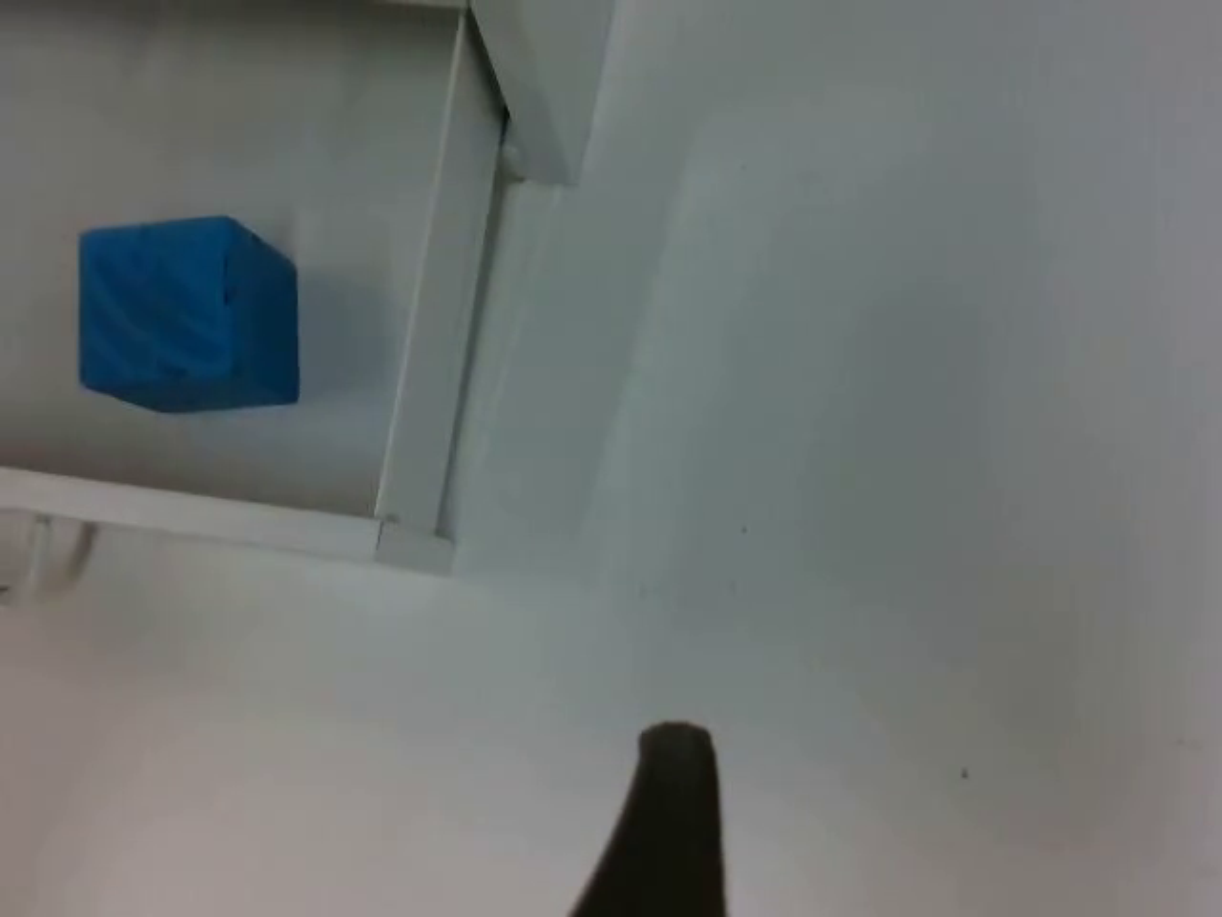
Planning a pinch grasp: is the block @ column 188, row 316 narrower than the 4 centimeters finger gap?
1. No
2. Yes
1
